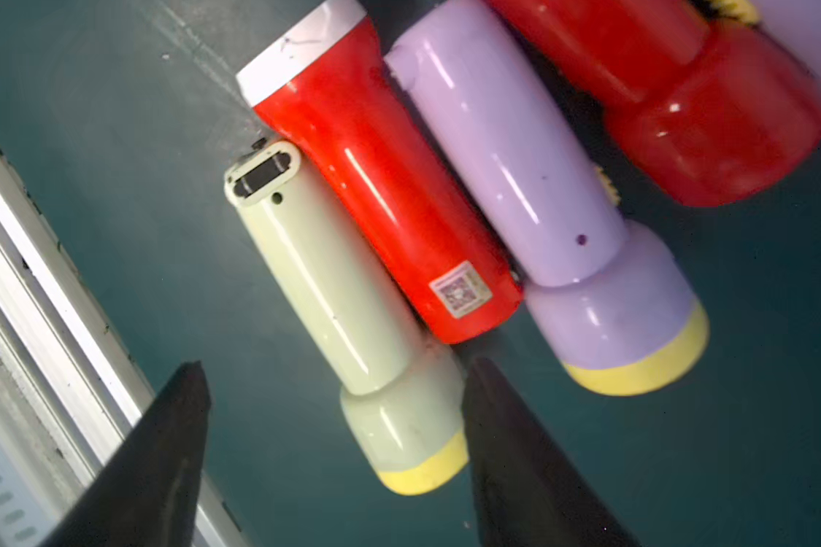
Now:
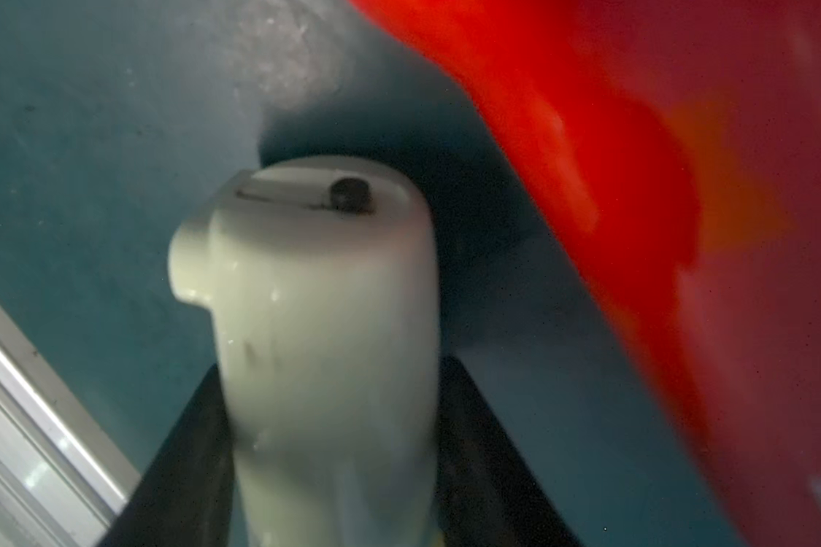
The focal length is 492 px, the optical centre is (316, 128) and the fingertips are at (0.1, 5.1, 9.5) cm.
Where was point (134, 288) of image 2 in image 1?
[173, 272]
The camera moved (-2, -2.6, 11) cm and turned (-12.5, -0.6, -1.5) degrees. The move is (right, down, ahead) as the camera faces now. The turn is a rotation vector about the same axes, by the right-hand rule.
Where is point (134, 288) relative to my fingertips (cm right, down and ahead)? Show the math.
In image 1: (173, 272)
Lens distortion: small
Corrected for the turn = (173, 272) rotated by (12.5, 0.6, 1.5) degrees = (182, 157)
Disparity in y = 157 − 288 = -131 px
Pixels from centre = 157 − 128 = 29 px
Depth = (focal length × move down − pixels from centre × move ahead) / disparity = (492 × (-2.6) − 29 × 11) / (-131) = (-1279.2 − 319) / (-131) = -1598.2 / (-131) = 12.2 cm
Right of the camera ≈ -4.5 cm
Down from the camera ≈ 3.7 cm
Offset = (right, down, depth) − fingertips = (-4.5, 3.7, 12.2) − (0.1, 5.1, 9.5) = (-4.6, -1.4, 2.7) cm
Between the fingers? no
